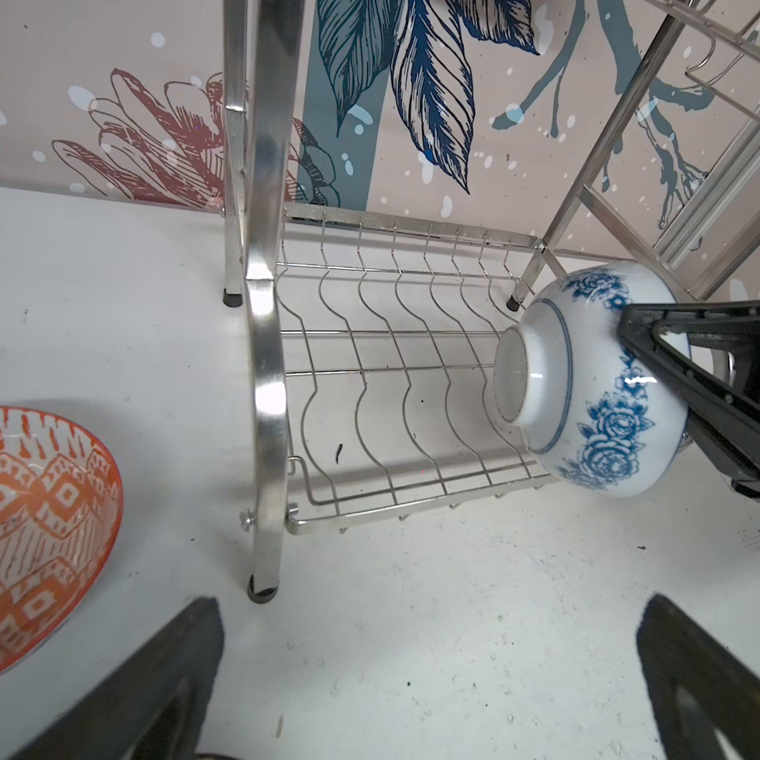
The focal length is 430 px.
Q1. Say the blue-floral bowl at (x=591, y=394) is blown leftward. Does it drift toward the edge or the middle of the image?
A1. the middle

Q2. If only the left half of the picture were kept, would the part of the dish rack at (x=263, y=315) be cropped out?
A2. no

